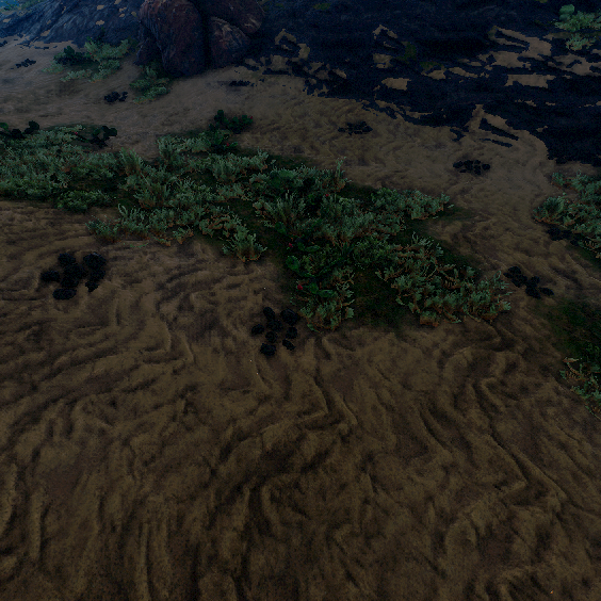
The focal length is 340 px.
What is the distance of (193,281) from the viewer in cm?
362

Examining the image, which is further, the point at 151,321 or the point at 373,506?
the point at 151,321

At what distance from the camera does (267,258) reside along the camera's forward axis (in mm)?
4184

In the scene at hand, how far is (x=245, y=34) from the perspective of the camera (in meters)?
10.7

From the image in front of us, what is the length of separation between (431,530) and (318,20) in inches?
509

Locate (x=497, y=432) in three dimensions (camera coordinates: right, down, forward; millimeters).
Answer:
(1493, 996, 2657)

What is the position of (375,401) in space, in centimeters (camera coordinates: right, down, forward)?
(59, 79, 275)

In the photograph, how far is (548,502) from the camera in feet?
7.47

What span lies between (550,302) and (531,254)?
110cm

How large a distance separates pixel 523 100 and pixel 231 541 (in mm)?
9749

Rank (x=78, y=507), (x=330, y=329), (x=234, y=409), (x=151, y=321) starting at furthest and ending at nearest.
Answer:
(x=330, y=329), (x=151, y=321), (x=234, y=409), (x=78, y=507)

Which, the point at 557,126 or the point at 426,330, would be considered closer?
the point at 426,330

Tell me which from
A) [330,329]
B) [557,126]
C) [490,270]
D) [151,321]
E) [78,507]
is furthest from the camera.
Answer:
[557,126]

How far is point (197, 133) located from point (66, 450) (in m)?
7.30

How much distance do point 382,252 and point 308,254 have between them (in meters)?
0.92

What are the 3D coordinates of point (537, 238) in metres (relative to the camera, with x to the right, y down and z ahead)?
(3.48, -0.93, 5.02)

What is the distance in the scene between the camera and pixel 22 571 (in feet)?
5.65

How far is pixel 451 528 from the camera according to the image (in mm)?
2135

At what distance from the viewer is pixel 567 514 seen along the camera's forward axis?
88.5 inches

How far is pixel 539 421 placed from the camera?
108 inches

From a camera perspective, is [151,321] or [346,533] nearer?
[346,533]

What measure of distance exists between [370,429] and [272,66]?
10.7 metres

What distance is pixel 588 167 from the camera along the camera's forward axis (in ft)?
21.4
